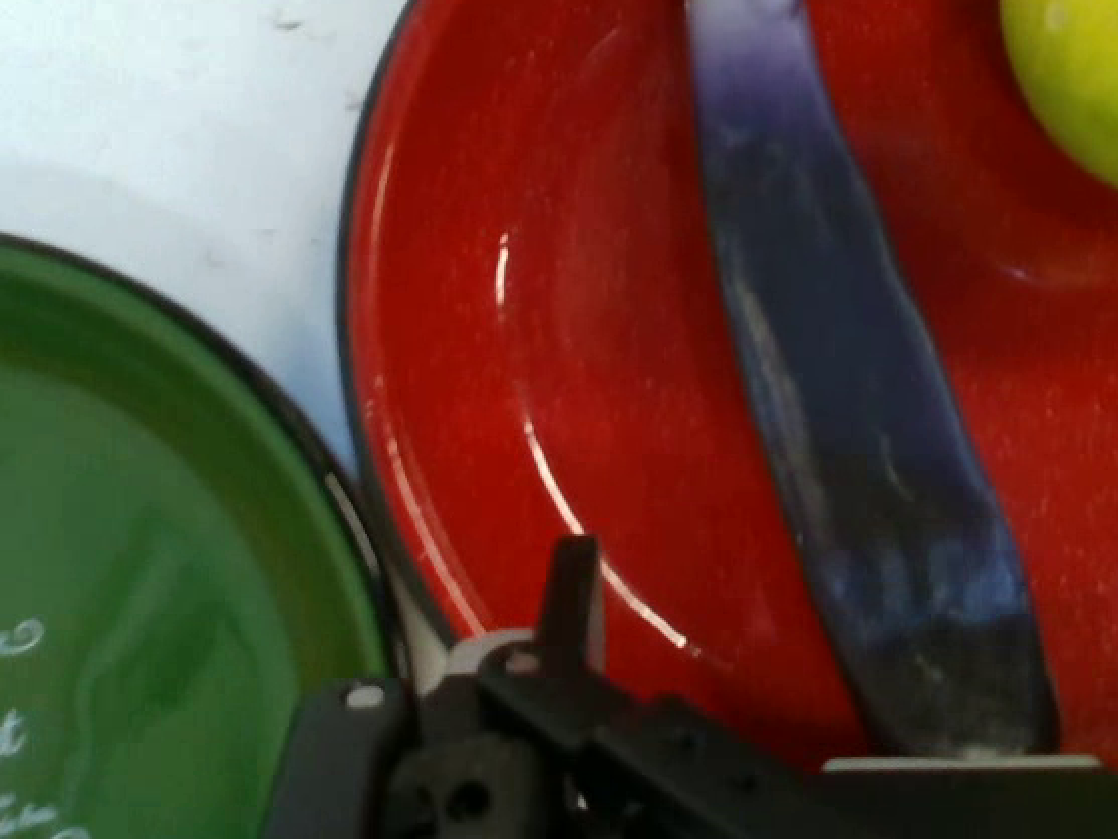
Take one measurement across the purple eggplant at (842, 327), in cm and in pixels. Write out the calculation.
Physical size ≈ 3.5 cm
Endpoints: (738, 364), (914, 303)
Apparent size = √((914 - 738)² + (364 - 303)²) = 186 px
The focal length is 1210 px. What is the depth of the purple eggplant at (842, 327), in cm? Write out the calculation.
Depth = focal length · physical size / apparent size = 1210 · 3.5 / 186 = 22.8 cm
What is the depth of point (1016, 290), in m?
0.268
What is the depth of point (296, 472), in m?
0.238
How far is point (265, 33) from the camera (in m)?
0.286
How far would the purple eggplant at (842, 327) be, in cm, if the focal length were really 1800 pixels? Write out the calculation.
Depth = focal length · physical size / apparent size = 1800 · 3.5 / 186 = 33.9 cm
